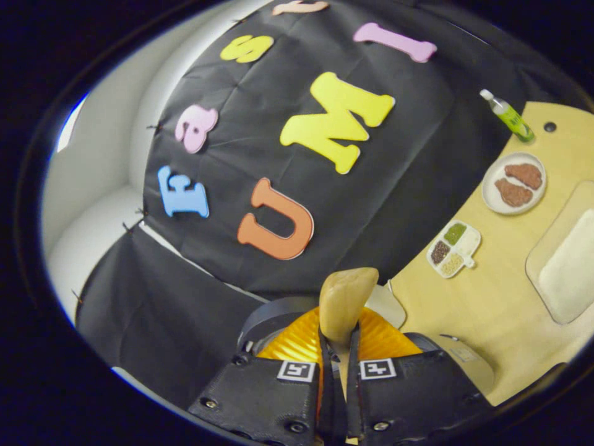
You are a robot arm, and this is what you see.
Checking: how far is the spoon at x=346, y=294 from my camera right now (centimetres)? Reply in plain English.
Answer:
The camera is 9.3 cm from the spoon at x=346, y=294.
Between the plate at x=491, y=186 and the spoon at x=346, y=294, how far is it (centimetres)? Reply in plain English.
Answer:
Around 57.2 cm, point to point.
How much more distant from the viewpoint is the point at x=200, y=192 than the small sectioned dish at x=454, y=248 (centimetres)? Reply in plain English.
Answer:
Close to 40.4 cm.
